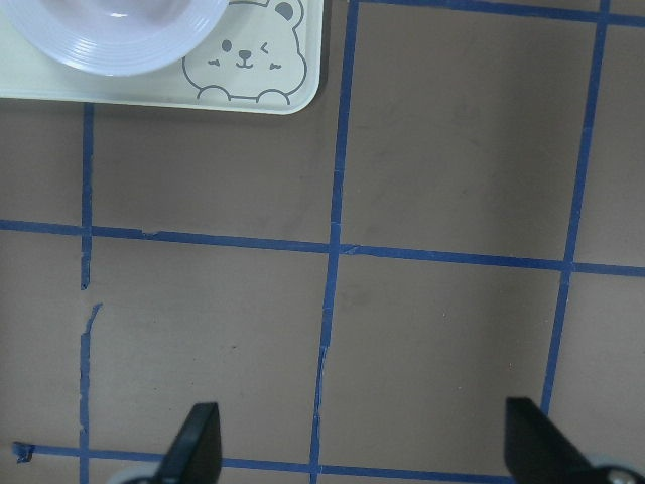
gripper-frame up/down to the cream tray seen at (152, 91)	Up by 17.4 centimetres
the cream tray seen at (152, 91) horizontal offset from tool tip	Left by 17.6 centimetres
distance camera to the cream tray seen at (152, 91)	44.1 centimetres
